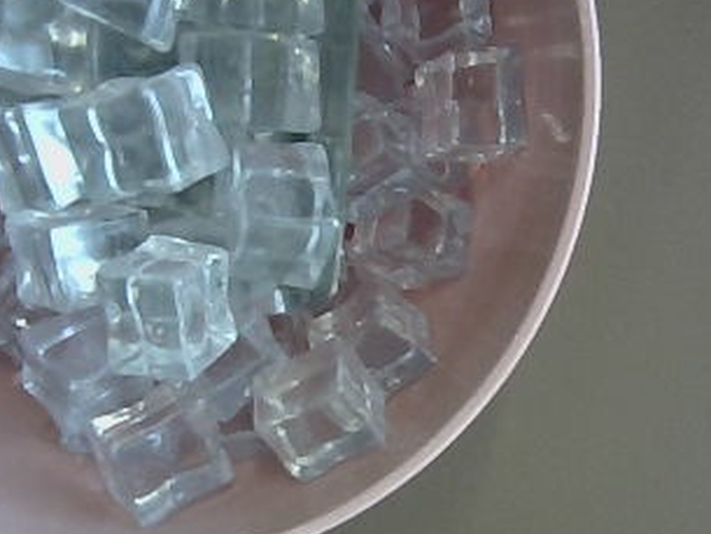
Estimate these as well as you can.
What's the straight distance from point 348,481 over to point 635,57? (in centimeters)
15.2 centimeters.

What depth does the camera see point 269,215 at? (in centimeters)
22.8 centimeters.

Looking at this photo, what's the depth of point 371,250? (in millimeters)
270 millimeters.

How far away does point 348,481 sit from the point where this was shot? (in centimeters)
23.2 centimeters.

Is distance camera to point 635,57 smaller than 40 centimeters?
Yep.

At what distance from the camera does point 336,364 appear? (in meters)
0.242 meters.

